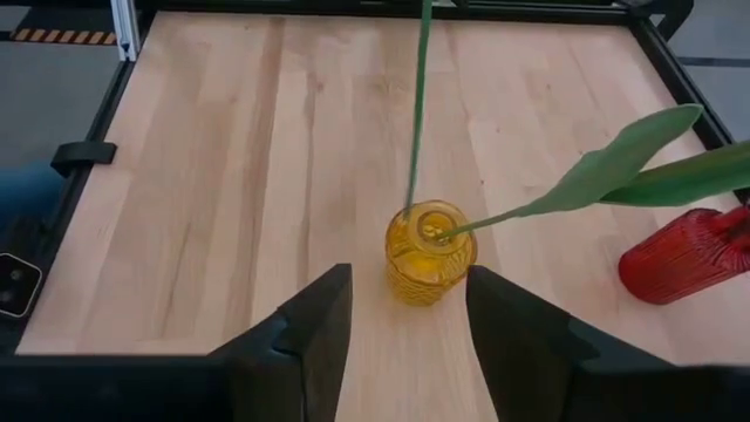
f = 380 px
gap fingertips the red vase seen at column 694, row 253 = 308 mm
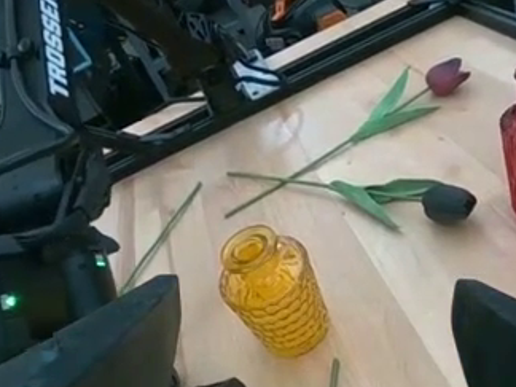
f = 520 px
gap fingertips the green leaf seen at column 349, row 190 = 429 mm
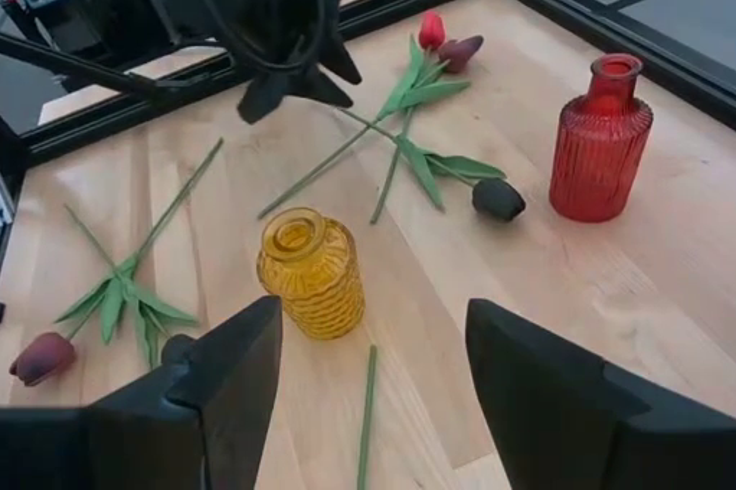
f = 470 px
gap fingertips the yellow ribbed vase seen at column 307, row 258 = 199 mm
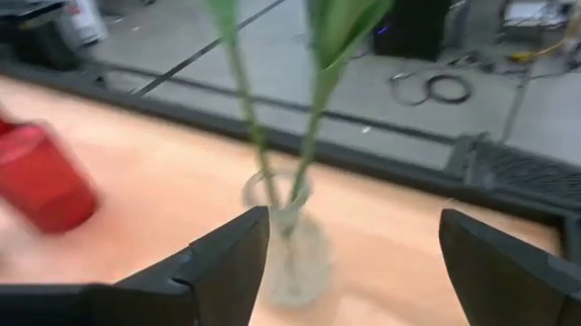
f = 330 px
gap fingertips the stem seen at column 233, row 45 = 100 mm
